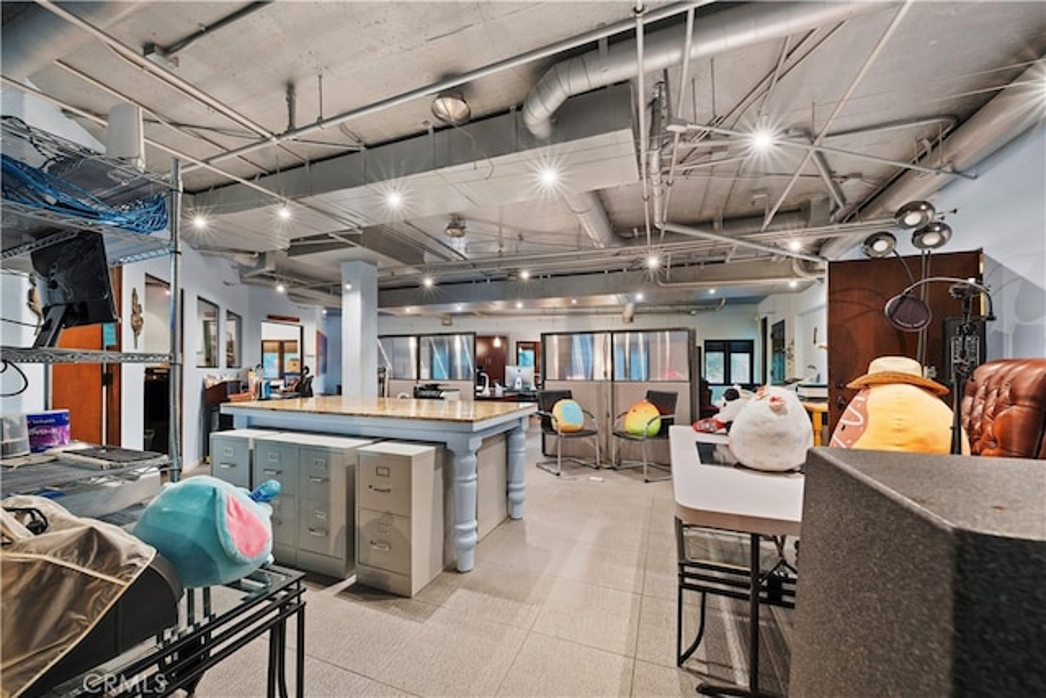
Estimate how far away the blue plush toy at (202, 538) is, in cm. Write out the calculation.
Edges: (132, 531), (272, 532)
Real size ≈ 32.5 cm
Apparent size = √((272 - 132)² + (532 - 531)²) = 140 px
Focal length ≈ 400 px
Depth = focal length × real size / apparent size = 400 × 32.5 / 140 = 92.9 cm
